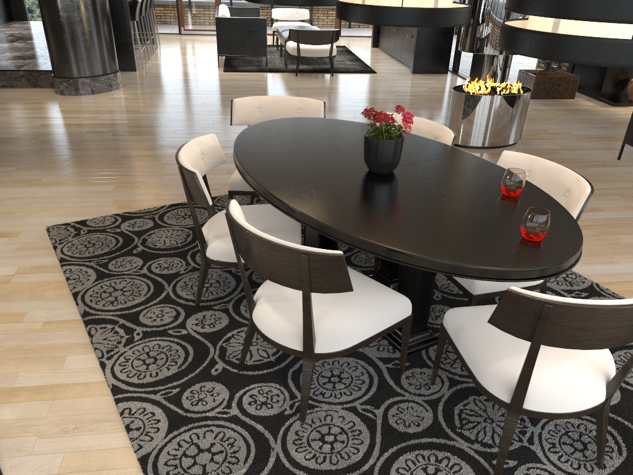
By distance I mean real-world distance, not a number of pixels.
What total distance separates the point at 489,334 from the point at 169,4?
1258 cm

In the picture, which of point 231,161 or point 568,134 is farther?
point 568,134

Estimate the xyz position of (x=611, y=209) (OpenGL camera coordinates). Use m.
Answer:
(2.32, 0.22, -4.34)

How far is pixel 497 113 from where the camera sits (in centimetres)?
550

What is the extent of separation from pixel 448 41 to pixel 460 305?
732 cm

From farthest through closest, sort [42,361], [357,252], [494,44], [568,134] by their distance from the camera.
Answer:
[568,134] → [494,44] → [357,252] → [42,361]

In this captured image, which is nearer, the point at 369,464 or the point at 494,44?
the point at 369,464

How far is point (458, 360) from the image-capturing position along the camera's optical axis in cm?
254

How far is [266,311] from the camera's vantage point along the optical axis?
86.7 inches

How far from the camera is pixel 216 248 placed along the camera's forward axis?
270 cm

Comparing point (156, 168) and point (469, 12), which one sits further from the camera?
point (156, 168)

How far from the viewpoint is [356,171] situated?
2.61 metres

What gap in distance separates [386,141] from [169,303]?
1408mm

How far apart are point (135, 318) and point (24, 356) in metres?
0.53

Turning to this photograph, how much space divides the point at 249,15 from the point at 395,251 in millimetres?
10072

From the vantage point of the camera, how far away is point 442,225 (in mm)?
2097

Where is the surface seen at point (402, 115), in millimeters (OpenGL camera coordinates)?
(388, 546, -2528)

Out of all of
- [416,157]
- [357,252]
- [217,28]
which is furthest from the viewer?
[217,28]

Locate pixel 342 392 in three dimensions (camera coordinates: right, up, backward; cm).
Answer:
(11, -67, -232)

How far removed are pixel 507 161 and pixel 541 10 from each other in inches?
57.9

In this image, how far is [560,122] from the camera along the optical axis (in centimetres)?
674

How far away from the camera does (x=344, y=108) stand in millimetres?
7038

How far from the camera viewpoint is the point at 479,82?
5.49 meters
